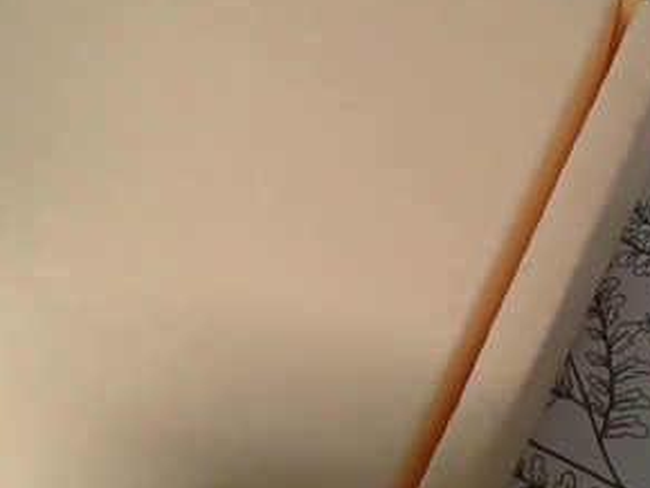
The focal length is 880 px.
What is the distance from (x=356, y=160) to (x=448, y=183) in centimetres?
1.2

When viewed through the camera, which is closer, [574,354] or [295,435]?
[295,435]

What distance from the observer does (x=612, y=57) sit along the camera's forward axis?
99 mm

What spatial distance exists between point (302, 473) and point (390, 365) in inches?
0.59

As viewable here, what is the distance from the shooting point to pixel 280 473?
0.316ft

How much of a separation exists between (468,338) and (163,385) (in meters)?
0.036

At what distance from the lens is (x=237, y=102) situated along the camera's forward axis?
112 mm

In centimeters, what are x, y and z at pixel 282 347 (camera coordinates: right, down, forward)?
(-0.5, 1.2, 10.0)

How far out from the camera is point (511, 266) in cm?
9.6

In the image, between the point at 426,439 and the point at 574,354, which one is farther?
the point at 574,354

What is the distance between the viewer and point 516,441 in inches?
3.83

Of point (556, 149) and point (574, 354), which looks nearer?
point (556, 149)

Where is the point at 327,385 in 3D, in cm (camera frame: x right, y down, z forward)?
(0.0, 1.6, 9.7)

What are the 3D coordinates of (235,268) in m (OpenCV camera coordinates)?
(-0.011, 0.003, 0.105)

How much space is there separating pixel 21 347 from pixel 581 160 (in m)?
0.071

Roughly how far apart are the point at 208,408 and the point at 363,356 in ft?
0.062

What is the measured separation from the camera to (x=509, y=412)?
0.305 feet

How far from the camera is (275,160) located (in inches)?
4.24

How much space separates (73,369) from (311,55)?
1.92 inches

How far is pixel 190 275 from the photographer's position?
0.350 ft

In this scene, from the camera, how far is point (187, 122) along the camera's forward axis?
0.114 m
